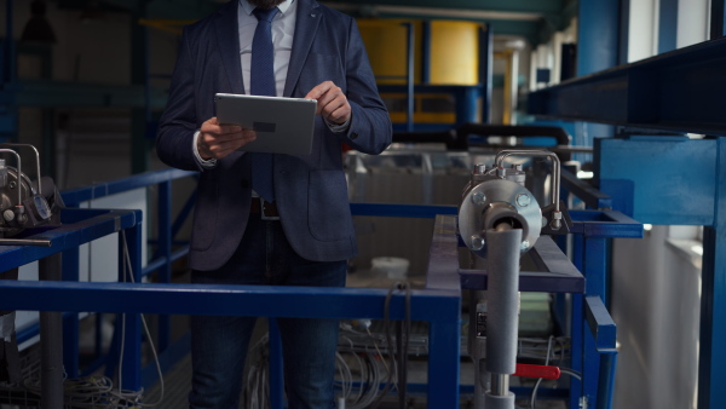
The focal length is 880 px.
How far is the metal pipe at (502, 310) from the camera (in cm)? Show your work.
Endpoints: (504, 229), (502, 373)
Actual size ≈ 25.6 cm
Apparent size = √((504 − 502)² + (373 − 229)²) = 144 px
Depth = focal length × actual size ÷ apparent size = 880 × 25.6 ÷ 144 = 156.4 cm
